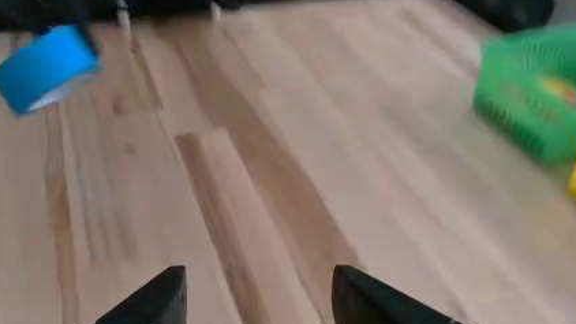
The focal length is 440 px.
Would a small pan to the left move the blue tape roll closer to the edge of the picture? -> no
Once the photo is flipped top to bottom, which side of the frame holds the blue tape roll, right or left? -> left
